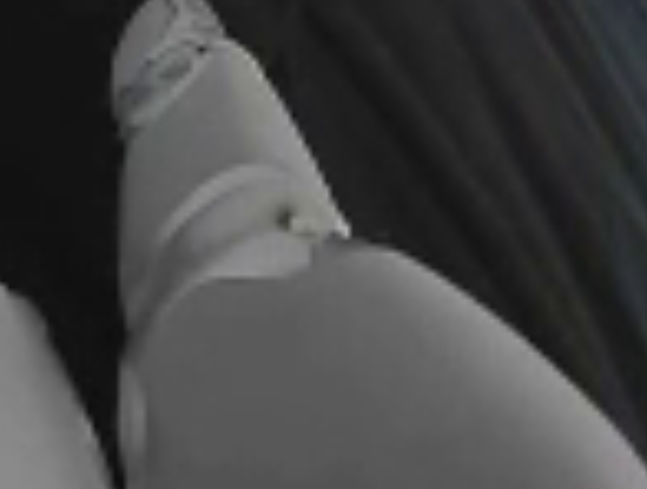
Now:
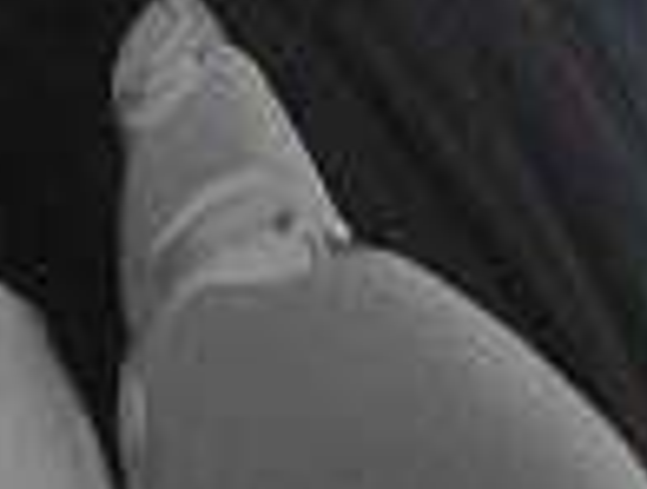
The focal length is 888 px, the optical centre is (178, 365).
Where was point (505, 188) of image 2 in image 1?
[492, 179]
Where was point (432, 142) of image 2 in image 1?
[420, 130]
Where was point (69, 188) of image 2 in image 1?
[67, 182]
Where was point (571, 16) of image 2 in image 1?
[560, 9]
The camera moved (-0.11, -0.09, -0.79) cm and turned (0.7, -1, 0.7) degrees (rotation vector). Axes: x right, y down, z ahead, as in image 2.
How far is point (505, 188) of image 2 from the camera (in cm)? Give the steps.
Match in image 1: (492, 179)
Lens distortion: too large to triangulate
Depth: about 106.6 cm
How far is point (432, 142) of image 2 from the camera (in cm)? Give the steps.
Match in image 1: (420, 130)
Lens distortion: too large to triangulate
Depth: about 97.0 cm
